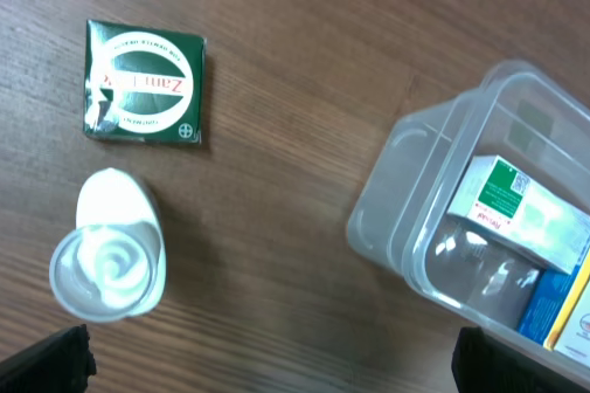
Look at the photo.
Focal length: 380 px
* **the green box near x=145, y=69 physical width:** 63 millimetres.
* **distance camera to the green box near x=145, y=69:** 211 millimetres.
